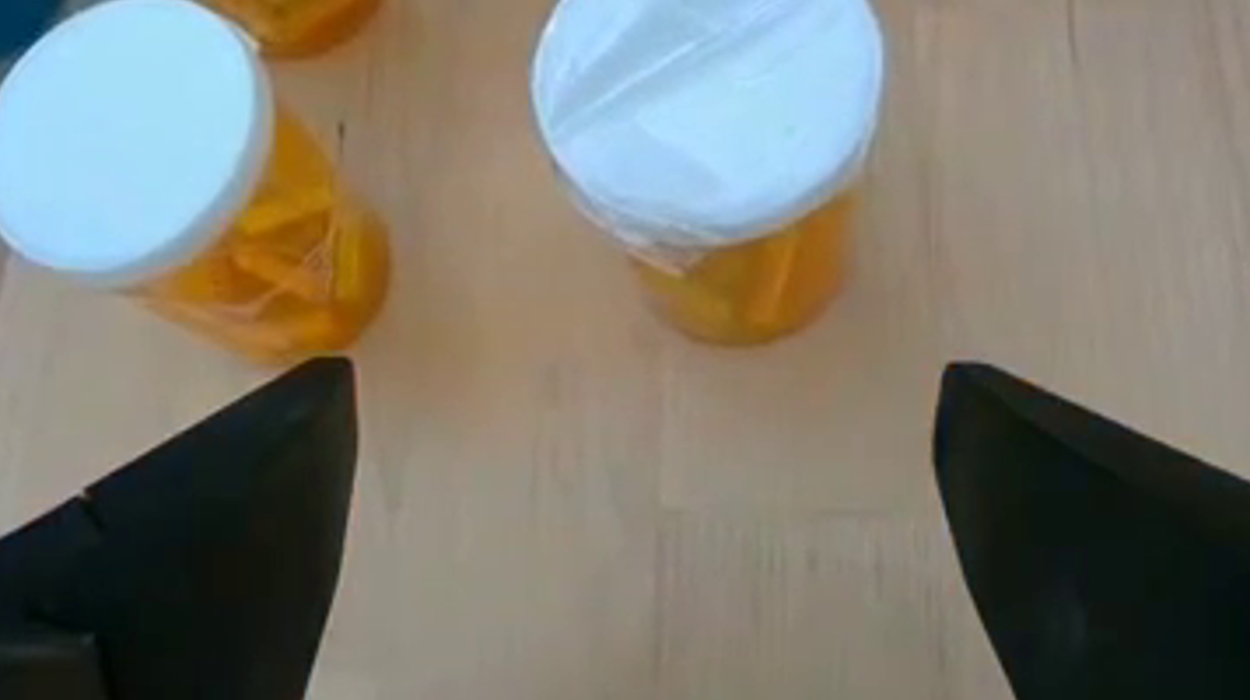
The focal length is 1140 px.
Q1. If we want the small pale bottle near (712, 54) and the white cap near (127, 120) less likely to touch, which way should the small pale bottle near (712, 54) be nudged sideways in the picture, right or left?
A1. right

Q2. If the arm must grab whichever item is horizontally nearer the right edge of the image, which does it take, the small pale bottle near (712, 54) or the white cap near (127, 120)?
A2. the small pale bottle

